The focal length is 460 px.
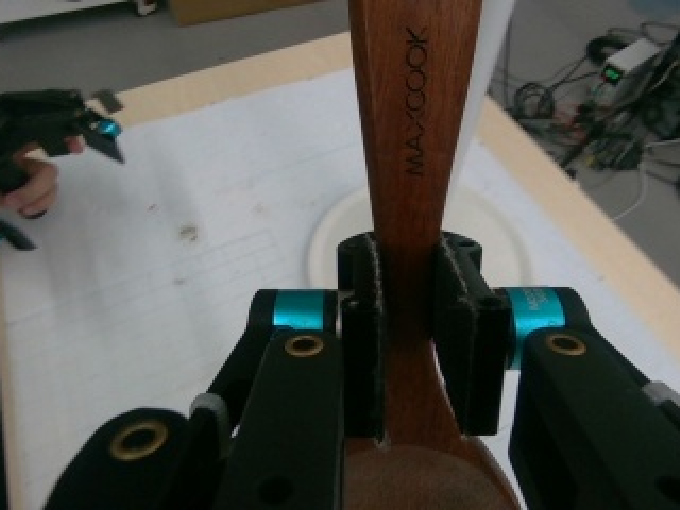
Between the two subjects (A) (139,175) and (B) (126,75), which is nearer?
(A) (139,175)

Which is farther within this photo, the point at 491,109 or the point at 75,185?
the point at 491,109

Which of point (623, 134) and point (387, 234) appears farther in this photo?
point (623, 134)

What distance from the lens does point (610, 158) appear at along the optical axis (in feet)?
4.50

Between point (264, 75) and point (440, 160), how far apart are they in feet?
1.94

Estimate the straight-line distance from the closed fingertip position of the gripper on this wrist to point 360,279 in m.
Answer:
0.03

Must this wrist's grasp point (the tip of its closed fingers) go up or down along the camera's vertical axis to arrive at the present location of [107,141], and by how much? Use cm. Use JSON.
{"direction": "up", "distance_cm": 9.7}

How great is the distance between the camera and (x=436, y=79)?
0.252 ft

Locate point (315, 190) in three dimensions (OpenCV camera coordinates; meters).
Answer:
(-0.025, -0.068, 0.486)

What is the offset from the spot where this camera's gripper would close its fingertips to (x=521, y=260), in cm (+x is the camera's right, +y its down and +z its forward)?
(15.5, -0.1, 30.9)

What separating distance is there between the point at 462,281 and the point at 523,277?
36.1cm

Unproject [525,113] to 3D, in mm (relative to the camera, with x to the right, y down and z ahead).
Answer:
(606, -460, 1477)

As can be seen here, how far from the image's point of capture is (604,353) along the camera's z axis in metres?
0.06

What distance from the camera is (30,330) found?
1.321ft

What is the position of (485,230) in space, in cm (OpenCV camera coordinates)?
(14.1, -2.4, 44.0)

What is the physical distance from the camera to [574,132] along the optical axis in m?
1.45

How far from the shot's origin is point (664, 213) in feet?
4.26

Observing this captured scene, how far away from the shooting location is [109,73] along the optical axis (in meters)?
1.60

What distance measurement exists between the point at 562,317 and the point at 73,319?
429 mm

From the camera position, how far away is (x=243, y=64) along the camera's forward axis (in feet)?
2.08

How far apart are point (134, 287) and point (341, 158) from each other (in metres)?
0.25

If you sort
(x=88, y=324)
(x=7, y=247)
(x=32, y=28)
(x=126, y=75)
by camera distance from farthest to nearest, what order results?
(x=32, y=28)
(x=126, y=75)
(x=7, y=247)
(x=88, y=324)

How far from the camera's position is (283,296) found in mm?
87

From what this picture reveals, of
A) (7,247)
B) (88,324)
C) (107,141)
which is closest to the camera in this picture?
(107,141)

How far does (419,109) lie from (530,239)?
1.340 ft

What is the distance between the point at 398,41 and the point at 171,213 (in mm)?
435

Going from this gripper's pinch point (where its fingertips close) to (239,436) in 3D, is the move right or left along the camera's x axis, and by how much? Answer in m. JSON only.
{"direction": "left", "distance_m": 0.024}
